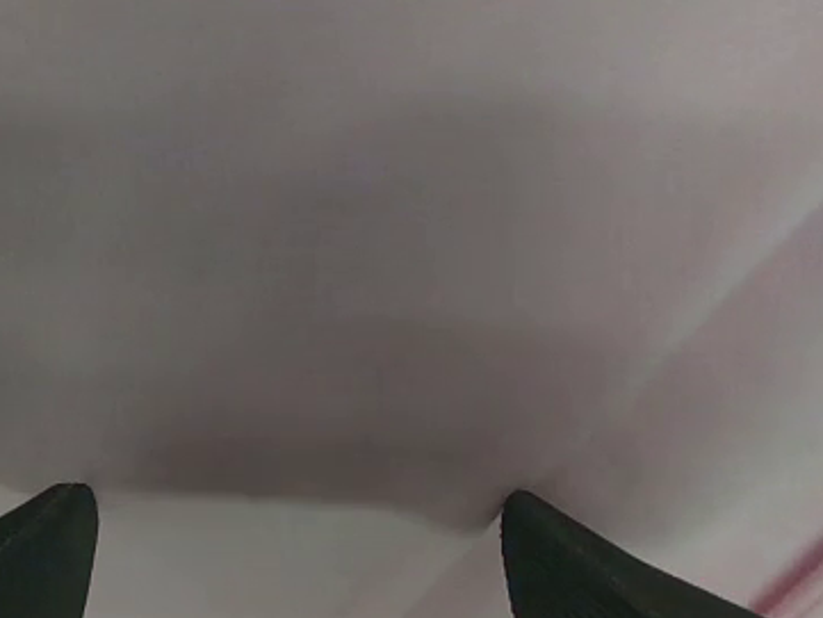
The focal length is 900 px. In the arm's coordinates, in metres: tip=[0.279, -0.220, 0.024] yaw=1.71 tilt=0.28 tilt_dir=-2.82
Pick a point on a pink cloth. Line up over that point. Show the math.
Pink cloth: at (308, 201)
Going straight down, the gripper lands at: (293, 487)
Error right in the picture ≈ 0.002 m
Error up in the picture ≈ 0.052 m
Picture right, in the arm's axes = (cos(yaw), sin(yaw)) = (cos(1.71), sin(1.71)) = (-0.139, 0.990)
Picture up, in the arm's axes = (-sin(yaw), cos(yaw)) = (-0.990, -0.139)
Move = error right * picture right + error up * picture up = 0.002 * (-0.139, 0.990) + 0.052 * (-0.990, -0.139) = (-0.052, -0.005) m
New position = tip + move = (0.279, -0.220) + (-0.052, -0.005) = (0.227, -0.225) m
Length of the move = sqrt((-0.052)^2 + (-0.005)^2) = 0.052 m
Lined up already (within 0.02 m)? 0.052 >= 0.02, so no
